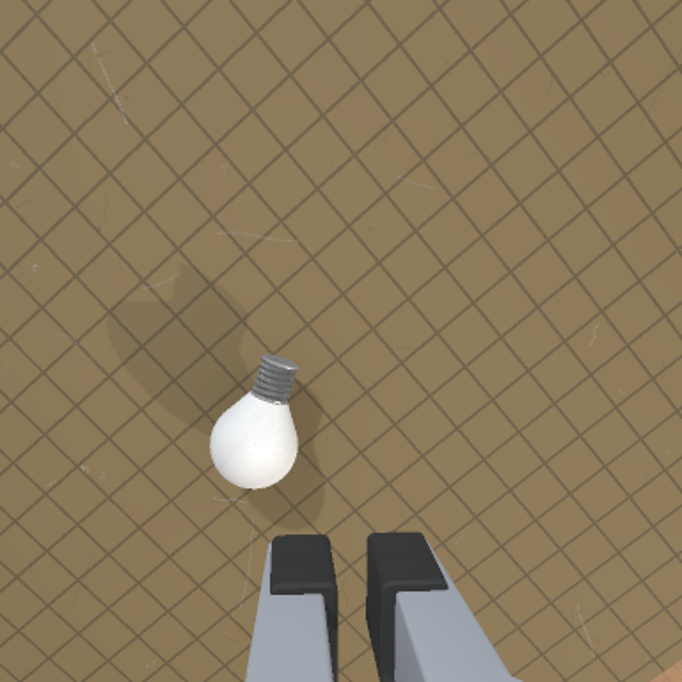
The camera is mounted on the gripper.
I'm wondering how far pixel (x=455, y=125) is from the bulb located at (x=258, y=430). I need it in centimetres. approx. 10.8 cm
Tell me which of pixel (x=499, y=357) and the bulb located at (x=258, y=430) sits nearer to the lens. the bulb located at (x=258, y=430)
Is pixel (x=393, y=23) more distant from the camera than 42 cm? no
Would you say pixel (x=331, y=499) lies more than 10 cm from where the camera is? yes
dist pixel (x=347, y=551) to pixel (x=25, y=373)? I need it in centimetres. approx. 12.2 cm
